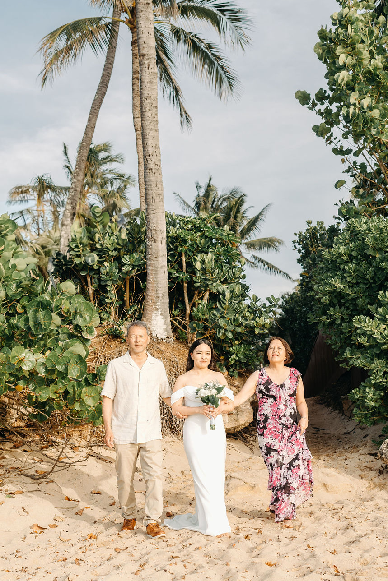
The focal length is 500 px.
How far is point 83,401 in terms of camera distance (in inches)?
200

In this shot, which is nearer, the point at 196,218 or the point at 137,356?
the point at 137,356

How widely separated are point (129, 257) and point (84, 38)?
7319 millimetres

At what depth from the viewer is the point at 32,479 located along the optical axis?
543 centimetres

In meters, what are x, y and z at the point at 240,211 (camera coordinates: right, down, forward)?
(2.60, -4.39, 27.72)

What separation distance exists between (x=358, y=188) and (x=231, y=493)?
18.1ft

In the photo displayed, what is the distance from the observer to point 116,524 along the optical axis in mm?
4662

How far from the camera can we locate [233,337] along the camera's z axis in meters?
7.53

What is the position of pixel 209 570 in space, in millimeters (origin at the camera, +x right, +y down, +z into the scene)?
(108, 1924, 3512)

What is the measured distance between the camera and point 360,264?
6.97m

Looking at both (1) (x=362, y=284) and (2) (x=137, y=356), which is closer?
(2) (x=137, y=356)

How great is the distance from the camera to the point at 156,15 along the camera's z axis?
1178 centimetres

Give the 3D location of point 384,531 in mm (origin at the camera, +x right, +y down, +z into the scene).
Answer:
(1547, 1963, 4164)

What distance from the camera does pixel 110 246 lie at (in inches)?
310

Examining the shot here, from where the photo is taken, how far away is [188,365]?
15.0ft

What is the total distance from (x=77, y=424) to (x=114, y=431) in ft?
4.76

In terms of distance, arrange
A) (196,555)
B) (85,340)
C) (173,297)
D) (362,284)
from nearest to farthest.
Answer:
(196,555)
(85,340)
(362,284)
(173,297)

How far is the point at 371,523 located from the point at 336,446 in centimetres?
345

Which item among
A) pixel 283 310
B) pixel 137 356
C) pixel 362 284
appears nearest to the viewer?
pixel 137 356

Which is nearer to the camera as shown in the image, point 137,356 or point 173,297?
point 137,356

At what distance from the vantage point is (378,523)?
14.5 ft

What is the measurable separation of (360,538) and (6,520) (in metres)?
3.10

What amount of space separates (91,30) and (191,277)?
7.77 m
